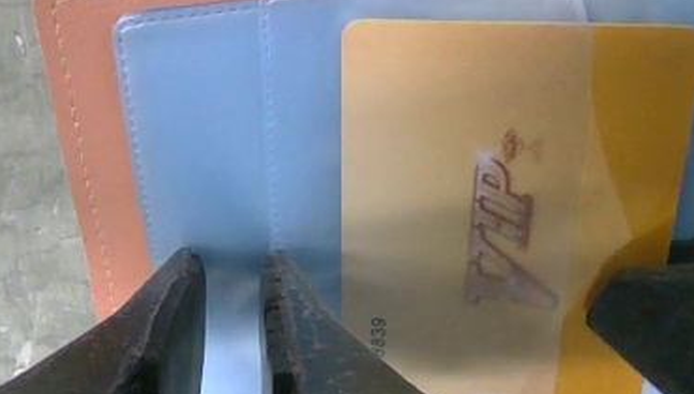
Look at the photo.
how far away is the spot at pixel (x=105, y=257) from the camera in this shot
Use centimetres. 15.4 centimetres from the camera.
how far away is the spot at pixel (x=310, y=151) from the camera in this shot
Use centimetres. 14.0 centimetres from the camera.
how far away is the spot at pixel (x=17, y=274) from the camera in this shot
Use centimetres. 15.7 centimetres from the camera.
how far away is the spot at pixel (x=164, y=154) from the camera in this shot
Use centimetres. 14.2 centimetres from the camera.
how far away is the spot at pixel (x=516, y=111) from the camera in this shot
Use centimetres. 13.5 centimetres from the camera.
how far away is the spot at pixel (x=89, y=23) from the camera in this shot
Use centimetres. 13.5 centimetres from the camera.
